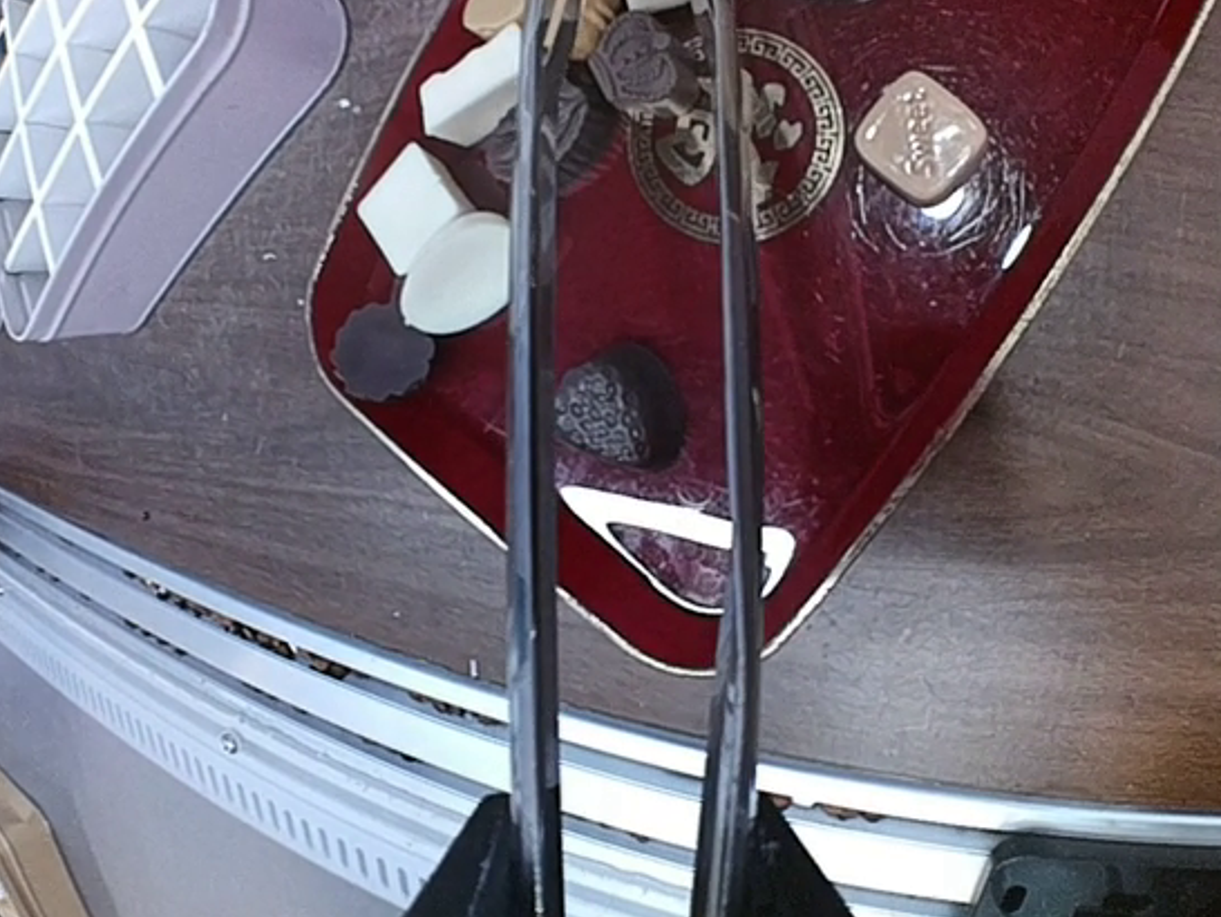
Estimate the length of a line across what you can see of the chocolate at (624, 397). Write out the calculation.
Physical span ~ 3.0 cm
Edges: (609, 459), (638, 344)
Span in the image = sqrt((638 - 609)**2 + (459 - 344)**2) = 119 px
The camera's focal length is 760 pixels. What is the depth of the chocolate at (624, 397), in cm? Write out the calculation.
Depth = focal length * physical span / span in the image = 760 * 3.0 / 119 = 19.2 cm
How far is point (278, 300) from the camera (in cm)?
24.8
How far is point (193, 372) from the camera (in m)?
0.273
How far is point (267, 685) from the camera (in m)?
0.282
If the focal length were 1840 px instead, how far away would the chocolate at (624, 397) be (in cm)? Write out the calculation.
Depth = focal length * physical span / span in the image = 1840 * 3.0 / 119 = 46.4 cm
